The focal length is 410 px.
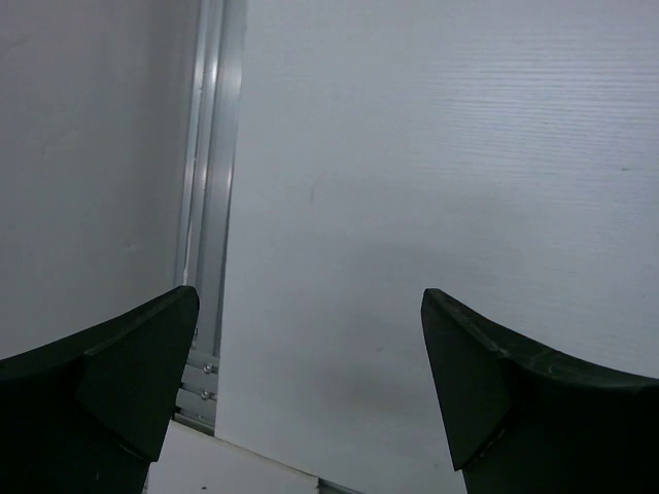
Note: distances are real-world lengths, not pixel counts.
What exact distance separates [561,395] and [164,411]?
10.6cm

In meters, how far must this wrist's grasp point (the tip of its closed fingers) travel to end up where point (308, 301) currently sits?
0.207

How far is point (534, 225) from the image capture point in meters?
0.286

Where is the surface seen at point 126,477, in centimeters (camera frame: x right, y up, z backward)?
(-4.8, -5.6, -9.9)

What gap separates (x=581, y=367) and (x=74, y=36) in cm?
38.8

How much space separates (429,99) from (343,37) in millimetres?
88

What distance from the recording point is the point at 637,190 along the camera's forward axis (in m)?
0.263

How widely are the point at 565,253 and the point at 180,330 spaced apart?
10.38 inches

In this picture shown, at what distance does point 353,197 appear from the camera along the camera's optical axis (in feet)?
1.089

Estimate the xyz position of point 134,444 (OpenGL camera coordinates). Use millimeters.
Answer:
(-48, -49, -102)

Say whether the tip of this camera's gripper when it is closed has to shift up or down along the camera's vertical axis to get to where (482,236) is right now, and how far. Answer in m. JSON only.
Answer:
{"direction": "up", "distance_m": 0.028}

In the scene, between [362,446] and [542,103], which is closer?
[542,103]

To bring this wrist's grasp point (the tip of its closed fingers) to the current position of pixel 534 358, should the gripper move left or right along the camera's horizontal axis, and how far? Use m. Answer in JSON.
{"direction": "right", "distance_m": 0.048}

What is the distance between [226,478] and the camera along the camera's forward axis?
399 millimetres

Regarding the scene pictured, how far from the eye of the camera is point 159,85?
393 millimetres

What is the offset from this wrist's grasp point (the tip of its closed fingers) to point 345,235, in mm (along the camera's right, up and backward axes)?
(25, 30, -188)

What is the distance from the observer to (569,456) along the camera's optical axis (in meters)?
0.062

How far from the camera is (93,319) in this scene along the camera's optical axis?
1.237 feet

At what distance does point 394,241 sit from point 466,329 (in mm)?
224

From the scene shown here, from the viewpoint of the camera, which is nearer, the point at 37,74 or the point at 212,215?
the point at 37,74

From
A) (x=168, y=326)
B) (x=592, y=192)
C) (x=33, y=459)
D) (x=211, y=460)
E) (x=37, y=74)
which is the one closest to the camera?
(x=33, y=459)

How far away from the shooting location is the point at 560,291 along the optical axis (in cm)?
28.4

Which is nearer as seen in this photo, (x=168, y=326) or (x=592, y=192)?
(x=168, y=326)

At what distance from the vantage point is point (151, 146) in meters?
0.399

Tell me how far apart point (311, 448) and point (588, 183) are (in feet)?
1.020

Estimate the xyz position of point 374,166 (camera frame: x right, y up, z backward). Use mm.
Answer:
(42, 68, -324)

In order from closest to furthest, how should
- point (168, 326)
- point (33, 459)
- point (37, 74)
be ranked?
point (33, 459) → point (168, 326) → point (37, 74)
